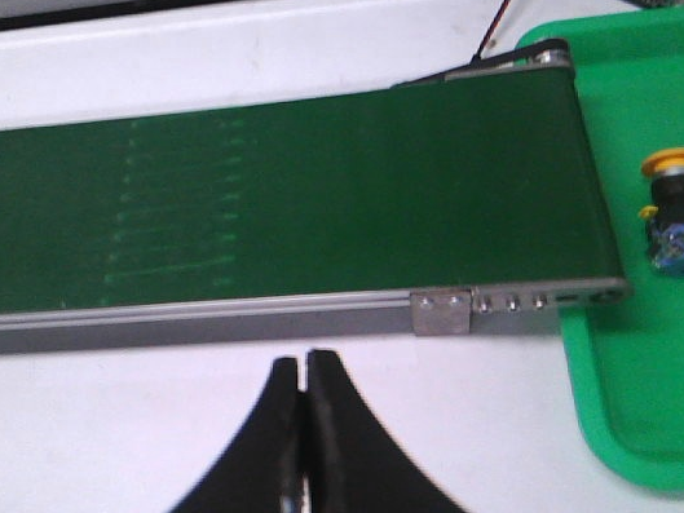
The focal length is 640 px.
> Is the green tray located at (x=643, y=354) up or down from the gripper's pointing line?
down
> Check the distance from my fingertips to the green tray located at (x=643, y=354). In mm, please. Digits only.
322
